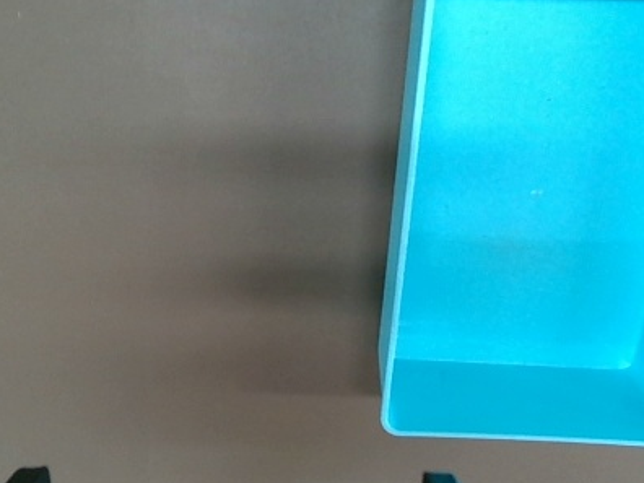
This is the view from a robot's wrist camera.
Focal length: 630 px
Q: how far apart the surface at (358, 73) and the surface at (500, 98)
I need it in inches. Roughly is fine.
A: around 4 inches
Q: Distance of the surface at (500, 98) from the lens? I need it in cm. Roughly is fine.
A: around 49 centimetres
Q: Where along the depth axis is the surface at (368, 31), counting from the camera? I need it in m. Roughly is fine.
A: around 0.47 metres
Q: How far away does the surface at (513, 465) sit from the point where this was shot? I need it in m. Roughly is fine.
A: around 0.58 metres
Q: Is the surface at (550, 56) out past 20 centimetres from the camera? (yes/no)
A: yes
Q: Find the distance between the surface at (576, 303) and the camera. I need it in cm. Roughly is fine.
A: around 54 centimetres
